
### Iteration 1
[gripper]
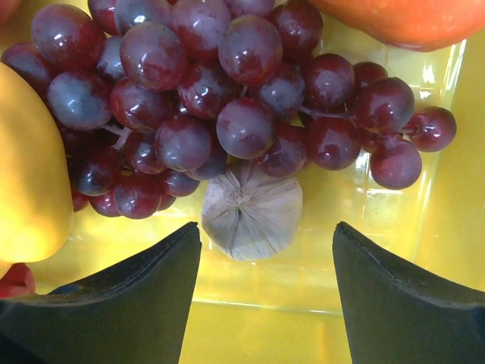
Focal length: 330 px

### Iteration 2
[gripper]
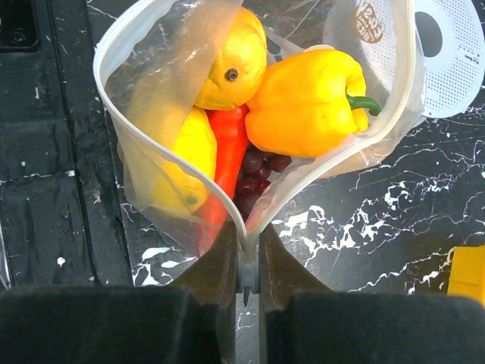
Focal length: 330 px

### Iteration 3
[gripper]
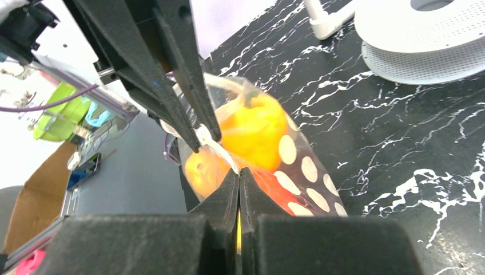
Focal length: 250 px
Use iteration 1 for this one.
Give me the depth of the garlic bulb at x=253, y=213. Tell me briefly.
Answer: Approximately 139 mm.
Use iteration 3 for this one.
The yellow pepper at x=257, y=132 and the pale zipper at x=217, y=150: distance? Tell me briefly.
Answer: The distance is about 61 mm.
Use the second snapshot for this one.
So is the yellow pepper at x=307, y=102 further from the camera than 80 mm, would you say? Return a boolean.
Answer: True
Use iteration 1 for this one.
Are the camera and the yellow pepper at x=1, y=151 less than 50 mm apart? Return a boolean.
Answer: False
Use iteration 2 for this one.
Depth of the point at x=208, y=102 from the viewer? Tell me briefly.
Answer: Roughly 192 mm from the viewpoint.
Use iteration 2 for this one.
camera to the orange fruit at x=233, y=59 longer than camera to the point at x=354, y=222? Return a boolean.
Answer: False
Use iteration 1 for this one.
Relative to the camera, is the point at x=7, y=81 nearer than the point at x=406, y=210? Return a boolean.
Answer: True
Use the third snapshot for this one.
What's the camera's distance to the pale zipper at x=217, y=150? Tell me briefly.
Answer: Estimated at 159 mm.
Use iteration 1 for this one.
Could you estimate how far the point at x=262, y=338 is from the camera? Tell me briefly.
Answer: 184 mm or so.
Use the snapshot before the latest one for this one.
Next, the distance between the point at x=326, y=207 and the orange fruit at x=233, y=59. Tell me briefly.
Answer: I get 246 mm.
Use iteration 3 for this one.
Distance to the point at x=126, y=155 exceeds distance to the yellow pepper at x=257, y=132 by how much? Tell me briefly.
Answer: The point at x=126, y=155 is farther by 482 mm.
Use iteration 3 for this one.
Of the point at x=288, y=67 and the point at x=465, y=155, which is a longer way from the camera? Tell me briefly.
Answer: The farther one is the point at x=288, y=67.
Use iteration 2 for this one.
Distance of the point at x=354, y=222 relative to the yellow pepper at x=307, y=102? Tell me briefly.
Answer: Roughly 239 mm in a straight line.
